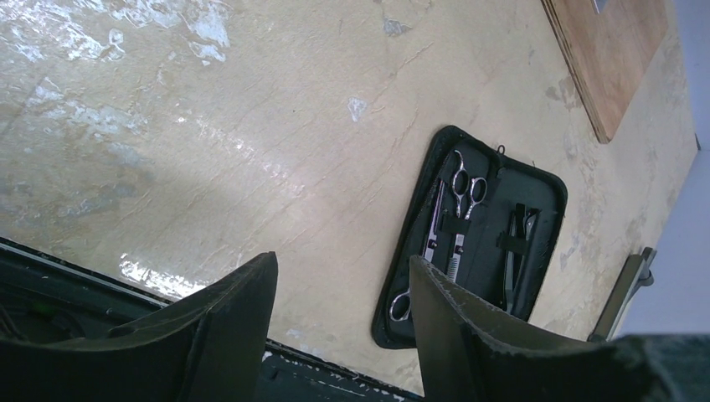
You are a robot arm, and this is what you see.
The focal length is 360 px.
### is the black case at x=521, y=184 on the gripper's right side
yes

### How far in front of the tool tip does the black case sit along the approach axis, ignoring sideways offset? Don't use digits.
nineteen centimetres

